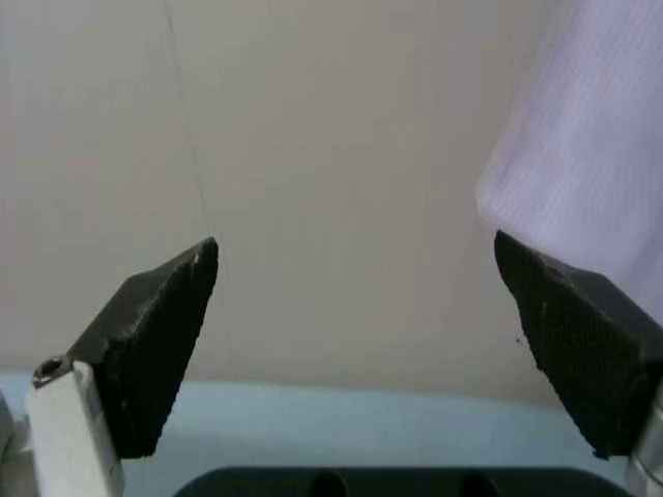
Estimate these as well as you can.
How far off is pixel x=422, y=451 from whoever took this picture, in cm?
46.0 cm

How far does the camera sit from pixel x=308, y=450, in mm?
492 mm

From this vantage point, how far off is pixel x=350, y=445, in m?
0.487 m

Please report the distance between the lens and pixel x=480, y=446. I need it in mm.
458 mm

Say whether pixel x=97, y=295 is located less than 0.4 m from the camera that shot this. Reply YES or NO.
NO

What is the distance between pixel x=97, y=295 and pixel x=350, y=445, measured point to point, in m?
0.573 m

